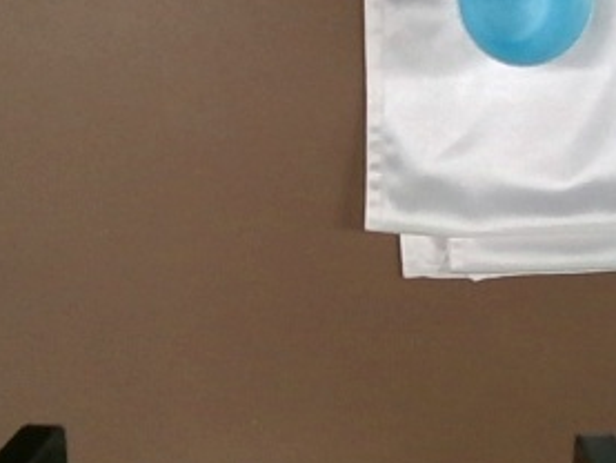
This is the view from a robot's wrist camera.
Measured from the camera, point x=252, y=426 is 24 inches away.
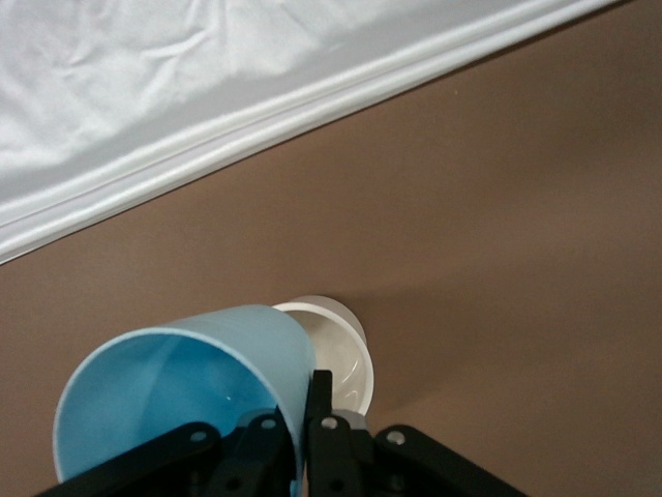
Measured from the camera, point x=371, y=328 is 13 inches away.
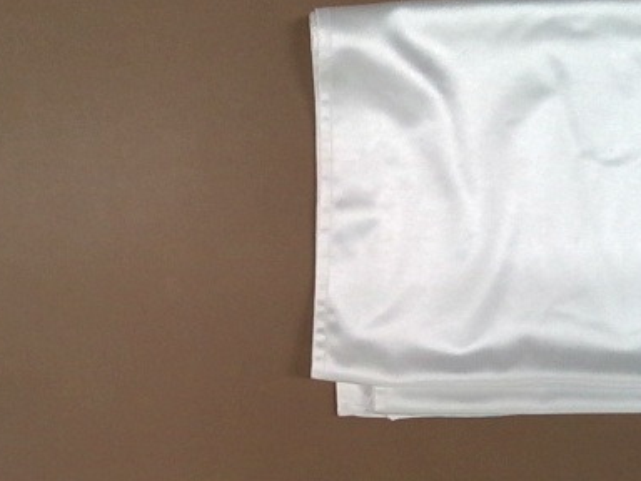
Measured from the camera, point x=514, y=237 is 22 inches away.
